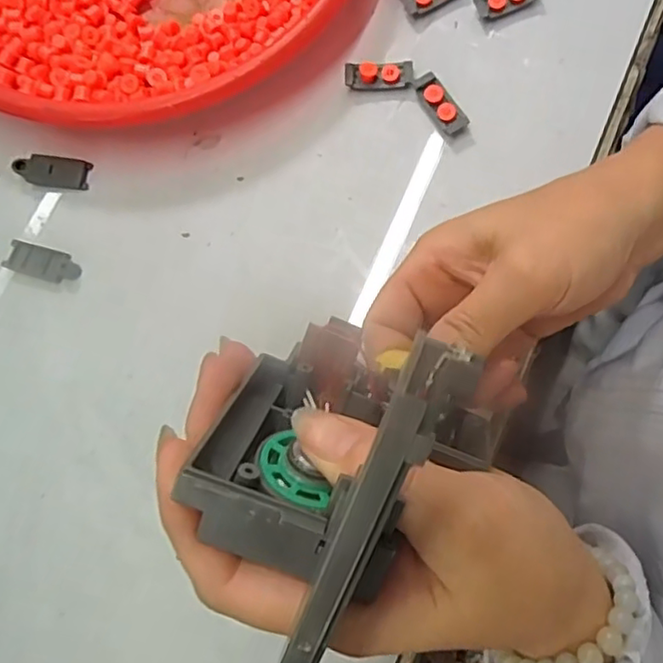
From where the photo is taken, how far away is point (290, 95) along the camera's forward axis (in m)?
0.324

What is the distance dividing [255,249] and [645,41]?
0.235m

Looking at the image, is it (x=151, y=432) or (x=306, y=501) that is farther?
(x=151, y=432)

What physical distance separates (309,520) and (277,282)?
16.8cm

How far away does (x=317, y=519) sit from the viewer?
0.156 metres

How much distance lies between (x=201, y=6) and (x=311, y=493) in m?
0.283

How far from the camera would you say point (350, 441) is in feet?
0.537

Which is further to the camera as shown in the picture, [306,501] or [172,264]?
[172,264]

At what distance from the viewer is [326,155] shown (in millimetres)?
315

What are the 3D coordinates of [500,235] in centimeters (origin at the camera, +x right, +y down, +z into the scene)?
(5.8, -3.3, 19.9)

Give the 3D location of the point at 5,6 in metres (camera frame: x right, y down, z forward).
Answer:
(-0.160, -0.165, 0.329)

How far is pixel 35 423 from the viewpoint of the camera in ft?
1.038

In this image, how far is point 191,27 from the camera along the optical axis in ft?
1.057

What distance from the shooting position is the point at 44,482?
31.1 centimetres

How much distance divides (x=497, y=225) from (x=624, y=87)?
169 millimetres

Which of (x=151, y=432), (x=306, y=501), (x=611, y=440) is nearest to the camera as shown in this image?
(x=306, y=501)

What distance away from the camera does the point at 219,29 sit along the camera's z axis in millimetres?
318

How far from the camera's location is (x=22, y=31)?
32.6cm

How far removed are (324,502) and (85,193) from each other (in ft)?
0.774

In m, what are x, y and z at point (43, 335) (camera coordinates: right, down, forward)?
(-0.134, 0.001, 0.322)

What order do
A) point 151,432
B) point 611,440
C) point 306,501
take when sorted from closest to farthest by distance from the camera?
point 306,501, point 611,440, point 151,432

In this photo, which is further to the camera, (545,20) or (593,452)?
(545,20)

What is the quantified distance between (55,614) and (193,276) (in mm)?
162
